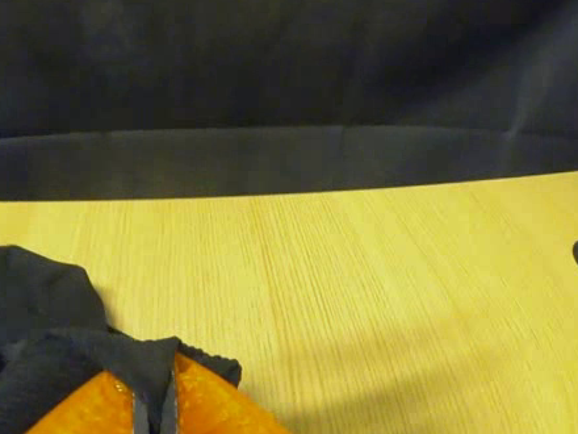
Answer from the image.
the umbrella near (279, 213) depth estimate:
no umbrella in this image
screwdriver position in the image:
not visible
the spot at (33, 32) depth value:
35.2 cm
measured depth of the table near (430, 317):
25.2 cm
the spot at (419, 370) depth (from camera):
21.9 cm
